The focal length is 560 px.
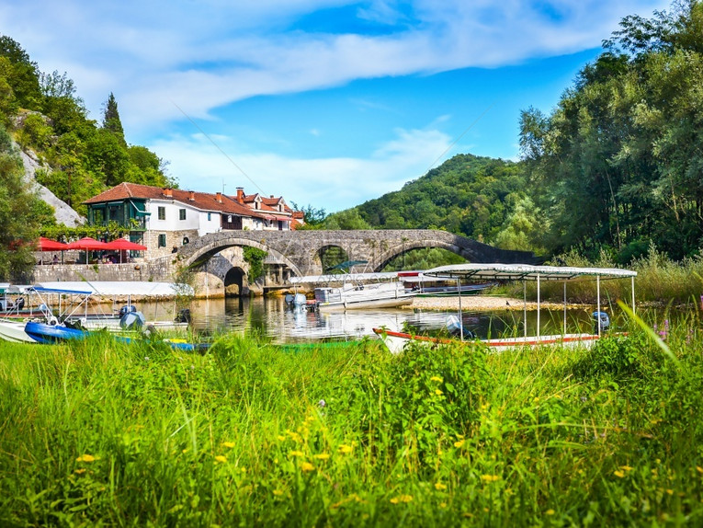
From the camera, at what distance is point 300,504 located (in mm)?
2383

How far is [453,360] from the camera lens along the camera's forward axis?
166 inches

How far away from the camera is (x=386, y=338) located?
7702 millimetres

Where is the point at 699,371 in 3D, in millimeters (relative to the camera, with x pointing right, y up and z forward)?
(2624, -807, 4309)

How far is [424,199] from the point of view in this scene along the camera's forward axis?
56.7 m

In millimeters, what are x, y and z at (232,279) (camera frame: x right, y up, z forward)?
(-9264, -1187, 43519)

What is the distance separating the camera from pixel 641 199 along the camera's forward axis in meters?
24.8

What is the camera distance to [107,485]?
2626mm

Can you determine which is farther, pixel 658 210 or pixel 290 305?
pixel 290 305

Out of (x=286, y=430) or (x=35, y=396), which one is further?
(x=35, y=396)

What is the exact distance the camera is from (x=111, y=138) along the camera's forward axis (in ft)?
178

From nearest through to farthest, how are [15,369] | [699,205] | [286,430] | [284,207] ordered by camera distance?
[286,430] < [15,369] < [699,205] < [284,207]

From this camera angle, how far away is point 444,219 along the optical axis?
57377 mm

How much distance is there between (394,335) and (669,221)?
21236 millimetres

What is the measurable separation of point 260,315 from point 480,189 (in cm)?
3544

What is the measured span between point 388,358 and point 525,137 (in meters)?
27.5

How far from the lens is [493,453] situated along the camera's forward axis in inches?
117

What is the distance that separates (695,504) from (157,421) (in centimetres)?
291

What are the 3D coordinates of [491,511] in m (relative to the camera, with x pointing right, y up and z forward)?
(0.59, -1.06, 2.41)

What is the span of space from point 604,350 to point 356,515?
13.3 feet

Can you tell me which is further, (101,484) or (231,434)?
(231,434)

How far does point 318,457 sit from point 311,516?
42 centimetres

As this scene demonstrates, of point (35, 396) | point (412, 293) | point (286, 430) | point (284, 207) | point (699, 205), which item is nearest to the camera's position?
point (286, 430)
